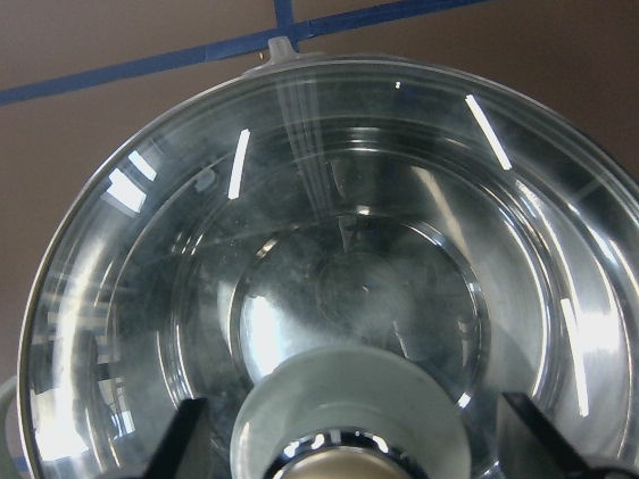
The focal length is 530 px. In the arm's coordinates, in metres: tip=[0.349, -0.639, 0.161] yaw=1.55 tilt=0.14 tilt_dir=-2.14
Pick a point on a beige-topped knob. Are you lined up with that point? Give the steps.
Beige-topped knob: pixel (339, 469)
Spot straight below the gripper: (350, 412)
Offset right in the image ≈ 0.000 m
Offset up in the image ≈ 0.001 m
Image right, in the arm's axes = (cos(yaw), sin(yaw)) = (cos(1.55), sin(1.55)) = (0.021, 1.000)
Image up, in the arm's axes = (-sin(yaw), cos(yaw)) = (-1.000, 0.021)
Move = offset right × image right + offset up × image up = 0.000 × (0.021, 1.000) + 0.001 × (-1.000, 0.021) = (-0.001, 0.000) m
New position = tip + move = (0.349, -0.639) + (-0.001, 0.000) = (0.348, -0.639) m
Length of the move = √((-0.001)² + 0.000²) = 0.001 m
Lined up (within 0.02 m)? 0.001 < 0.02, so yes
